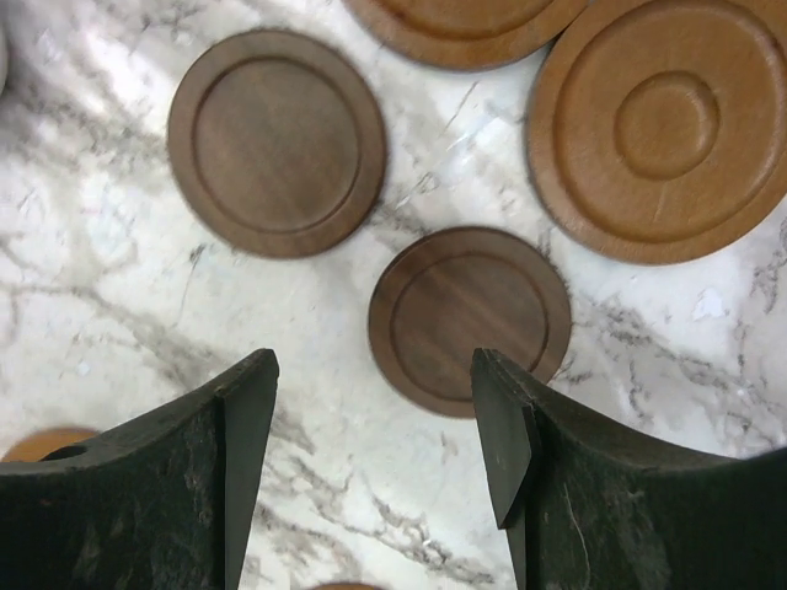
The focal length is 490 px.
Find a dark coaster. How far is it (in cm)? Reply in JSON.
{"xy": [277, 138], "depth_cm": 19.4}
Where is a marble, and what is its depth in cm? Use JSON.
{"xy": [127, 306], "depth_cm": 22.3}
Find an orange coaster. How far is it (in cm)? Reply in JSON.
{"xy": [657, 116], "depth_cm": 18.7}
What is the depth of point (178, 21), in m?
0.188
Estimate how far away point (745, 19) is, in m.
0.175
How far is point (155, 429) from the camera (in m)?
0.085
